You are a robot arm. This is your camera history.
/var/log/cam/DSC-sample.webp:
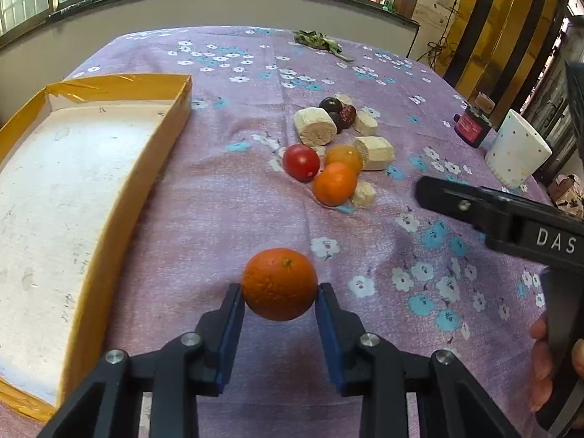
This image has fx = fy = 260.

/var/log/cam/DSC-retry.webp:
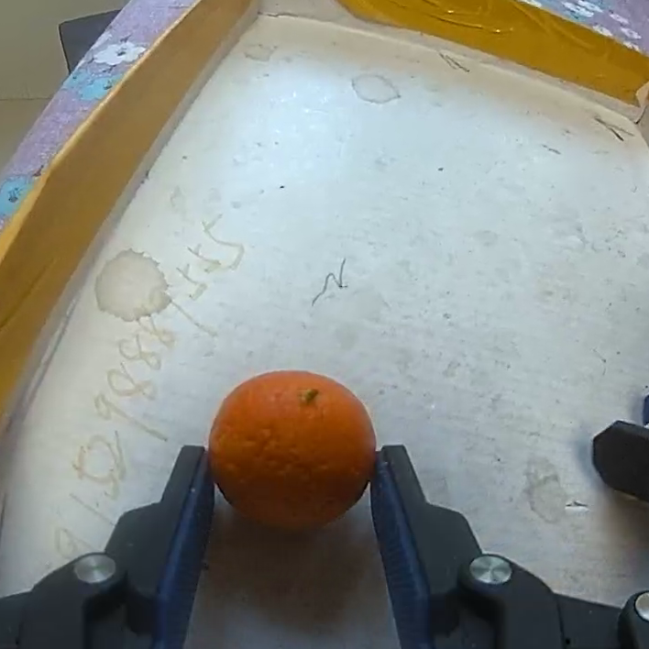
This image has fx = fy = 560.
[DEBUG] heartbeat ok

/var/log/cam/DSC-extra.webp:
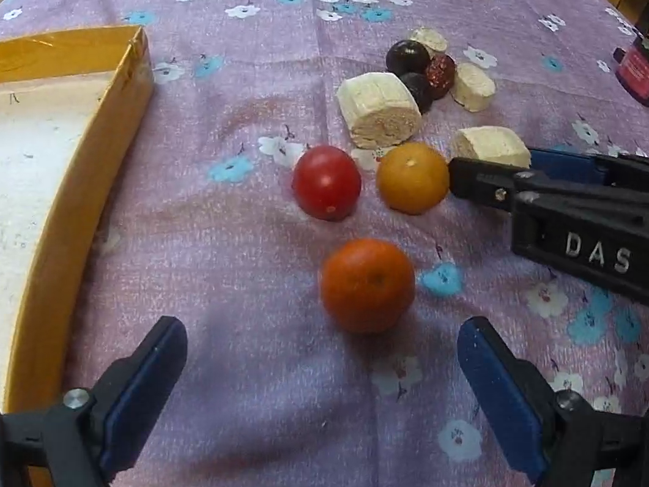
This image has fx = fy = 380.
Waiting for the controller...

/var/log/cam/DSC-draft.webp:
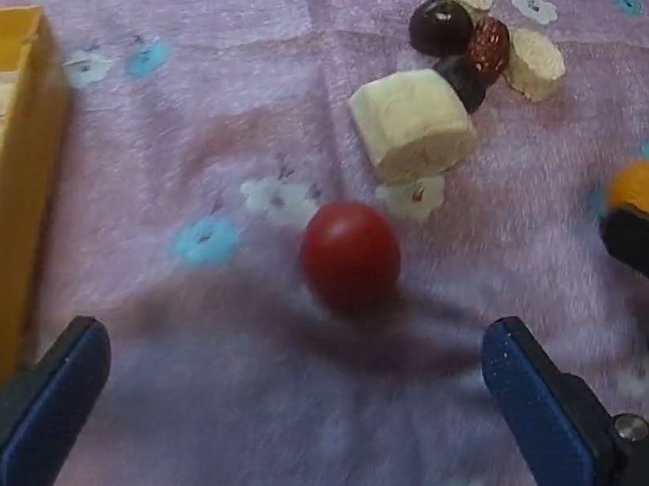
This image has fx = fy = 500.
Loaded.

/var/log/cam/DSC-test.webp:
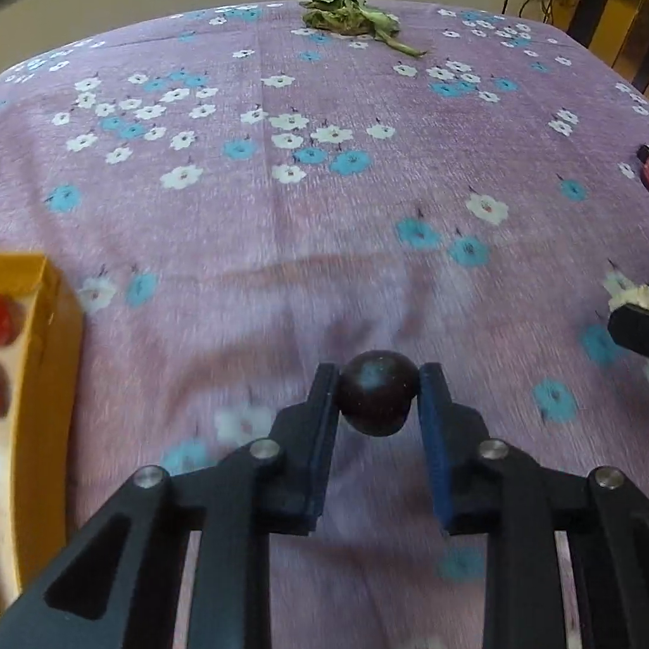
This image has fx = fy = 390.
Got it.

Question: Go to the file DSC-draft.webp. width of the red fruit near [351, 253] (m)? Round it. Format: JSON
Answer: {"result_m": 0.03}

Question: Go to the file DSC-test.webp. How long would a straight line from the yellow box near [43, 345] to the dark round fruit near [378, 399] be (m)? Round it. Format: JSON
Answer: {"result_m": 0.13}

